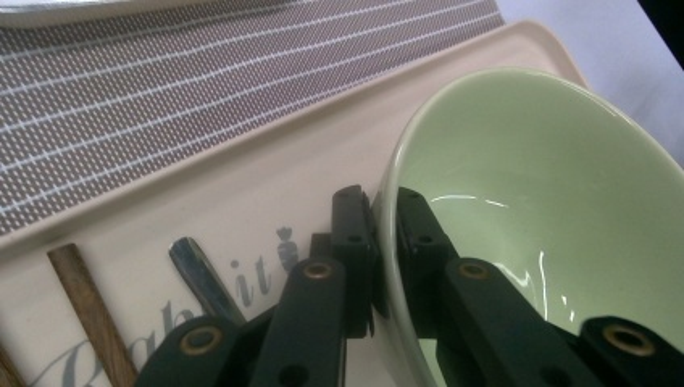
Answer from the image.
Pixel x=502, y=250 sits 16.2 cm from the camera.
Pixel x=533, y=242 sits 15.6 cm from the camera.
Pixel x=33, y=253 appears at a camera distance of 10.8 cm.
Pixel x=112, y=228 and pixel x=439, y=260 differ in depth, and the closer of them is pixel x=439, y=260.
